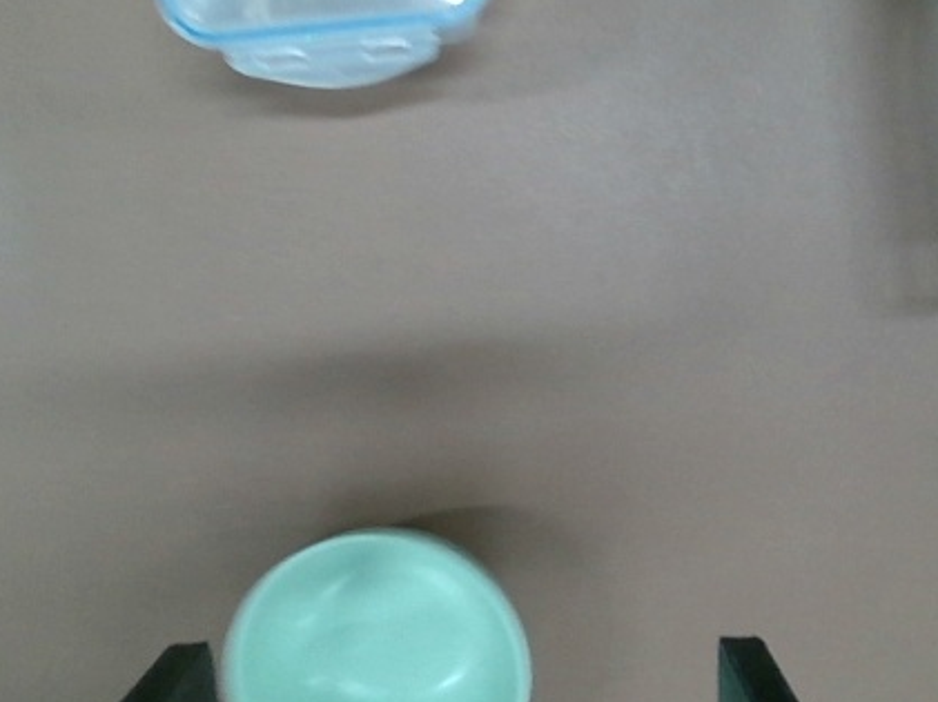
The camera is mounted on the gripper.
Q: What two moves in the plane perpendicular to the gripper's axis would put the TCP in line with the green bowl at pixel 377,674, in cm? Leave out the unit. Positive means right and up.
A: (-6, -14)
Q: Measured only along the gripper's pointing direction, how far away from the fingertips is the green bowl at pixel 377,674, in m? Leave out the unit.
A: 0.25
